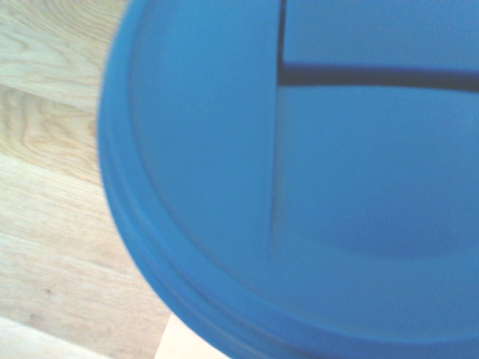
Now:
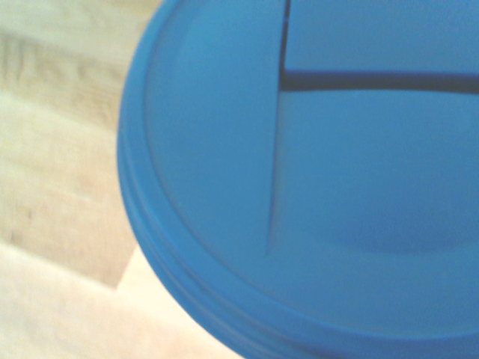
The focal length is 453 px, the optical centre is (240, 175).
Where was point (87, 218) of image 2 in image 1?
[112, 290]
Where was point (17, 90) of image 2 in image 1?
[23, 150]
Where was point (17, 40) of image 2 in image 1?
[19, 94]
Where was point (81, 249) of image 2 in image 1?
[107, 326]
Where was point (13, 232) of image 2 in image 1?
[32, 310]
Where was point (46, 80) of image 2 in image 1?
[54, 138]
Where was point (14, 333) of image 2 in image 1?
out of view
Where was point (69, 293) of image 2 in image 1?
out of view
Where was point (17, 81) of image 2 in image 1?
[23, 140]
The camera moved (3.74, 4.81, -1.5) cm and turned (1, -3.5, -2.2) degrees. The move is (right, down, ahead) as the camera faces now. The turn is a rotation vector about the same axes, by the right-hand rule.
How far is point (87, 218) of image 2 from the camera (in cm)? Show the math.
Same point in image 1: (112, 290)
Lens distortion: small
With the camera's turn undone = (112, 290) rotated by (-1, 3.5, 2.2) degrees = (137, 292)
Parallax in y = 292 - 218 = 74 px
Pixels from centre = 292 - 175 = 117 px
Depth = (focal length * move down - pixels from centre * move ahead) / parallax = (453 * 4.81 - 117 * (-1.5)) / 74 = (2178.93 - (-175.5)) / 74 = 2354.43 / 74 = 31.8 cm
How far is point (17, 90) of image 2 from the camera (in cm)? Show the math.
Same point in image 1: (23, 150)
Lens distortion: small
With the camera's turn undone = (23, 150) rotated by (-1, 3.5, 2.2) degrees = (57, 151)
Parallax in y = 151 - 90 = 61 px
Pixels from centre = 151 - 175 = -24 px
Depth = (focal length * move down - pixels from centre * move ahead) / parallax = (453 * 4.81 - (-24) * (-1.5)) / 61 = (2178.93 - 36) / 61 = 2142.93 / 61 = 35.1 cm
